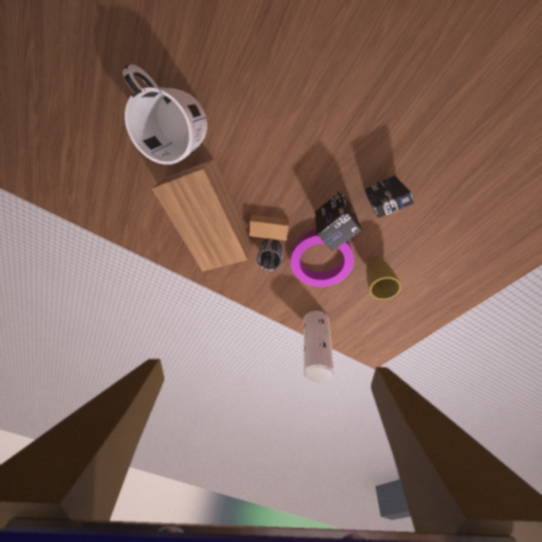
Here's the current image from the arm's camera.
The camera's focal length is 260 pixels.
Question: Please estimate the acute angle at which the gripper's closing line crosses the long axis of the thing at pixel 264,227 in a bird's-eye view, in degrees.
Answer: 3°.

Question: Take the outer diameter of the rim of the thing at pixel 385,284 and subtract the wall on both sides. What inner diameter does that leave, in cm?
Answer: 4.0 cm.

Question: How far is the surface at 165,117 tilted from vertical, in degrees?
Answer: 90°.

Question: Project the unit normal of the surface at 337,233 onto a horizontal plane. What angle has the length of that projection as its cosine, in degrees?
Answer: 90°.

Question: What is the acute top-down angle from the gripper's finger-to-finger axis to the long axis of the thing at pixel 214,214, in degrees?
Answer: 69°.

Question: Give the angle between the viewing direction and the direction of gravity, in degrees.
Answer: 37°.

